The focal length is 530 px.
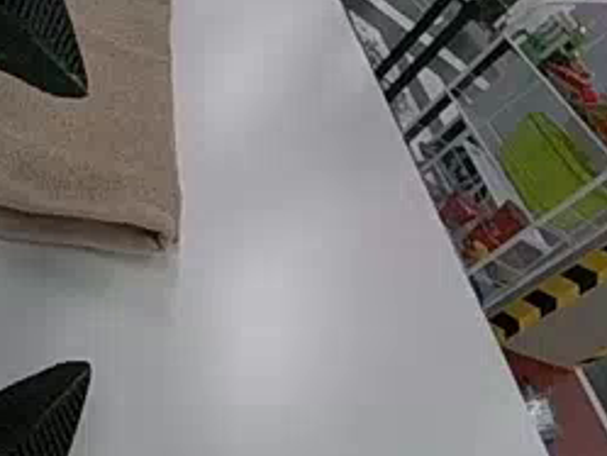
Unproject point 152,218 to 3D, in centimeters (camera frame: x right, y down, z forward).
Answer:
(-8.8, -0.6, 30.8)

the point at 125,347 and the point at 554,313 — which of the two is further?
the point at 554,313

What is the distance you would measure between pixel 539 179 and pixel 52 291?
1.655m

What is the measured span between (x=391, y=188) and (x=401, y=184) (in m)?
0.032

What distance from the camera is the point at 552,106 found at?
223.5cm

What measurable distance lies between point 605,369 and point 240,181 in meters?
3.574

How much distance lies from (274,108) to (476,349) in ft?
1.039

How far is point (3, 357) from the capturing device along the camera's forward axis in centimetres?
23.0

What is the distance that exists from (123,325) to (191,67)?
0.303 meters

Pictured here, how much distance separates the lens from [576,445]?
2549 millimetres

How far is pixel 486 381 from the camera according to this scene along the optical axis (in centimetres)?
48.4

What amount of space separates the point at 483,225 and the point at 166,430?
5.660ft

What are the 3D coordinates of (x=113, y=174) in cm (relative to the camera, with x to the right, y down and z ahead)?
(-11.7, -3.3, 32.3)

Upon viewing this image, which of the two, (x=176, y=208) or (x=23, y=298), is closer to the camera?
(x=23, y=298)

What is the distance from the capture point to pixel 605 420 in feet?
9.020

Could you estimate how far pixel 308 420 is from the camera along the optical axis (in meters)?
0.319

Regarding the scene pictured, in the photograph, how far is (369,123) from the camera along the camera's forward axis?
0.714m

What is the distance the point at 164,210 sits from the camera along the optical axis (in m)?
0.324

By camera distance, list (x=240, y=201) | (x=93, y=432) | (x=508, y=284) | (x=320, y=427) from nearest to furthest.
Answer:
(x=93, y=432)
(x=320, y=427)
(x=240, y=201)
(x=508, y=284)

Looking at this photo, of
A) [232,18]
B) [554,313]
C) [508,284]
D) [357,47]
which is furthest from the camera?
[554,313]

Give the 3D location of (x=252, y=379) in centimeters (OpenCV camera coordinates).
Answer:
(-3.0, 8.9, 31.2)

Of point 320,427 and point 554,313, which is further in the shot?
point 554,313

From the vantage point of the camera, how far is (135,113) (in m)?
0.373
